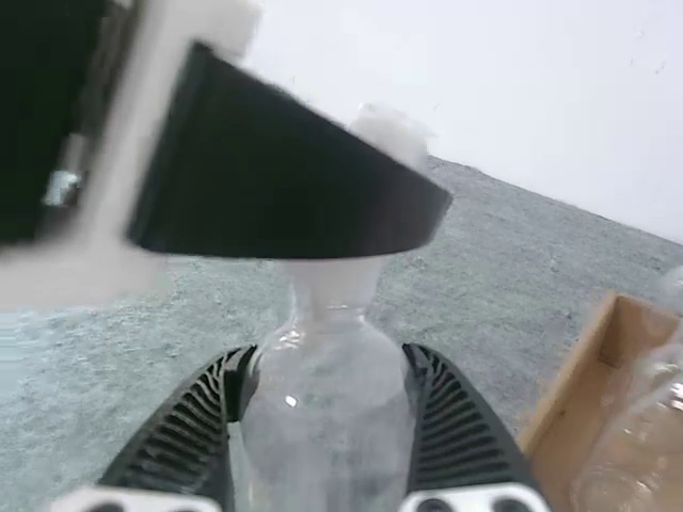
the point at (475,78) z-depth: 41.8 cm
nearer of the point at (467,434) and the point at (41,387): The point at (467,434)
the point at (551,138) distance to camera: 39.9 cm
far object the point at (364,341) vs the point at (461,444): The point at (364,341)
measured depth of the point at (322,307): 11.5 cm
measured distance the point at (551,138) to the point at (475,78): 8.3 cm
